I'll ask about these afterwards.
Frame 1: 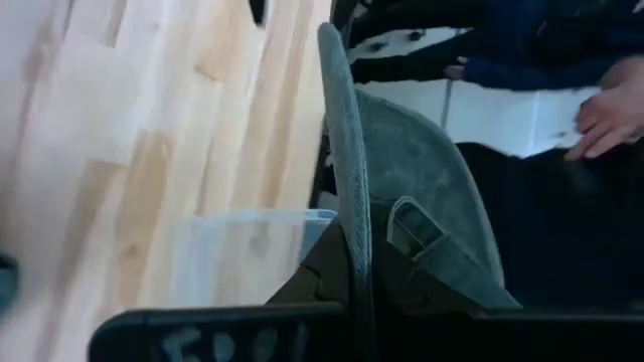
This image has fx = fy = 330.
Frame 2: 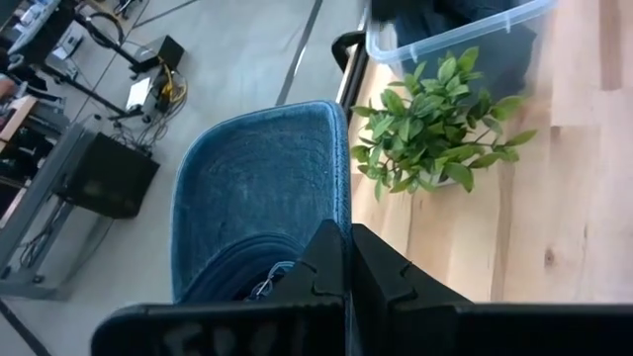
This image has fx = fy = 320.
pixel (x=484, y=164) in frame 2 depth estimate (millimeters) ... 328
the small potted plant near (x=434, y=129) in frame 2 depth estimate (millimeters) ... 321
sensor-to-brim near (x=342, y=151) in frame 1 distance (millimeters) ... 95
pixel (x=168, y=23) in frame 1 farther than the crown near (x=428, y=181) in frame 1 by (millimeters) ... 195
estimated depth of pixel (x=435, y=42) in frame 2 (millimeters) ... 379
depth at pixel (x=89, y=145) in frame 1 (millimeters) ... 362
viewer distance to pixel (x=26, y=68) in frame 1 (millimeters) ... 326
